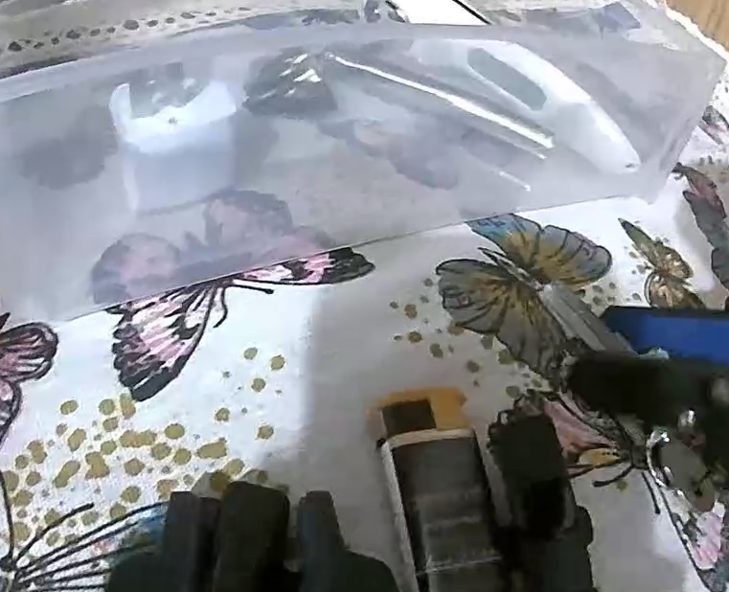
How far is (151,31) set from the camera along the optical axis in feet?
0.87

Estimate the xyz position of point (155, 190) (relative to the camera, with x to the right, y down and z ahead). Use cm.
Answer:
(-4.7, -2.5, 12.9)

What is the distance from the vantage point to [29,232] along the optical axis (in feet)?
0.39

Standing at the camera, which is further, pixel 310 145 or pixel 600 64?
pixel 600 64

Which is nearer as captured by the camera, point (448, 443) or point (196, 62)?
point (196, 62)

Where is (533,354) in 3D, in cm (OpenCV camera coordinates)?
(5.0, 1.6, 16.8)

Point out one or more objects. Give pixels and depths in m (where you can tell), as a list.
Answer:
- small black block (247, 570): 0.104 m
- clear plastic box (330, 127)

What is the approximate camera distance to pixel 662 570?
12.8cm

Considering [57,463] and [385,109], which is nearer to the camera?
[57,463]

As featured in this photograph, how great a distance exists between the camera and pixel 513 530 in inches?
4.60

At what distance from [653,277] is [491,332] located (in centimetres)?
8.5

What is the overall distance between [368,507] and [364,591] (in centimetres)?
4.3

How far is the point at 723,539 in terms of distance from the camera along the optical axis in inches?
5.42

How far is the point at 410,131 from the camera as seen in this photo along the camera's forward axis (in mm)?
154

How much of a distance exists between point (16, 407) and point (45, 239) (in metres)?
0.04

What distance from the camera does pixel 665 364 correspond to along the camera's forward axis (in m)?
0.14

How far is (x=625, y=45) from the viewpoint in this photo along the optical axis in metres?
0.16

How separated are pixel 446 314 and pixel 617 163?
0.11 m
